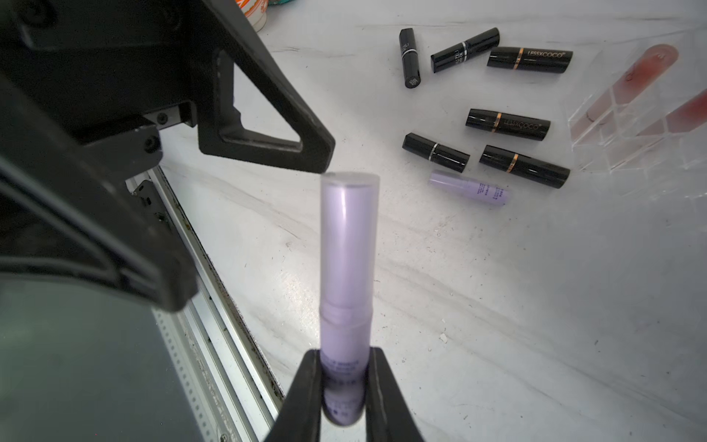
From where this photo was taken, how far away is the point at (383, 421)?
6.4 cm.
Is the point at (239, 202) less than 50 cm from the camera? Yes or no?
Yes.
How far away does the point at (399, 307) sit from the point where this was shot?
27.9 cm.
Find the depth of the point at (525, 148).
27.4 cm.
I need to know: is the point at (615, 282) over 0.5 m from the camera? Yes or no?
No.
